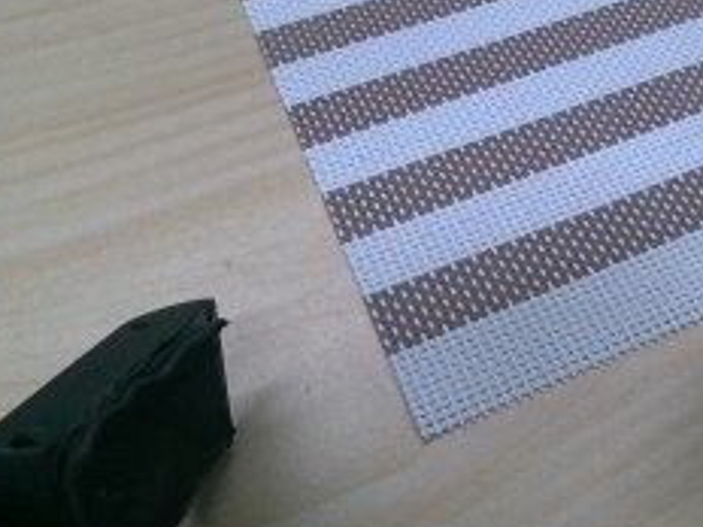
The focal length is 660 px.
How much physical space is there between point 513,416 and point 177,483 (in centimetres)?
4.8

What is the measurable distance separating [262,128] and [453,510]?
80 mm

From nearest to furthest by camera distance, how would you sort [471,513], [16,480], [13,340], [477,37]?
1. [16,480]
2. [471,513]
3. [13,340]
4. [477,37]

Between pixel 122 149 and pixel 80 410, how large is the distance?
7.9 centimetres

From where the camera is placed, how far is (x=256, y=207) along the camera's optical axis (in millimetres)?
123

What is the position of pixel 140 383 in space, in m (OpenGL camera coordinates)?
(-0.022, -0.013, -0.073)

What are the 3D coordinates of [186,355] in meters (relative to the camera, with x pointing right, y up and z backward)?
(-0.019, -0.011, -0.080)

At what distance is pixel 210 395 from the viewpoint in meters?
0.09

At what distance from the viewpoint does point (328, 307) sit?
4.36 inches

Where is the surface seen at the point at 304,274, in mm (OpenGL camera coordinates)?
(-7, -2, -115)

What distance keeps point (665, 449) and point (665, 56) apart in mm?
82

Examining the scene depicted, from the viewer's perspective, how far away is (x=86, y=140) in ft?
0.45

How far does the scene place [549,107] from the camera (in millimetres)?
126

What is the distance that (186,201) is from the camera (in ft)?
0.41

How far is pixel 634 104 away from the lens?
0.405 ft

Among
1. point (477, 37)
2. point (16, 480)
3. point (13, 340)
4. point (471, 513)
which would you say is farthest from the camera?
point (477, 37)

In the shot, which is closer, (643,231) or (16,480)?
(16,480)

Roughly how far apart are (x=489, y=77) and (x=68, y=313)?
88mm

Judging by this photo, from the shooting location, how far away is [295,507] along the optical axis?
0.312 feet

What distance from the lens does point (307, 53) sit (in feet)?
0.46

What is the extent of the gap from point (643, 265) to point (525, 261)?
20mm

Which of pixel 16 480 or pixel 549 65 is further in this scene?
pixel 549 65

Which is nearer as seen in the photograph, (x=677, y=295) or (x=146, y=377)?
(x=146, y=377)
